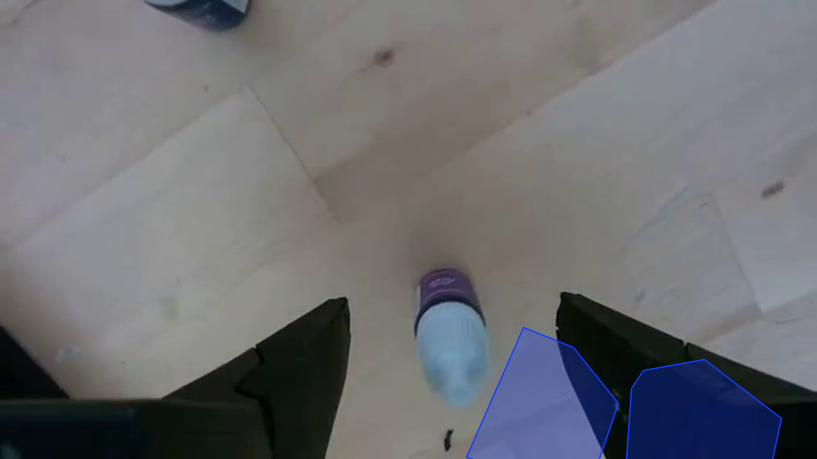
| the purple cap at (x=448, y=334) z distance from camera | 9 cm. |
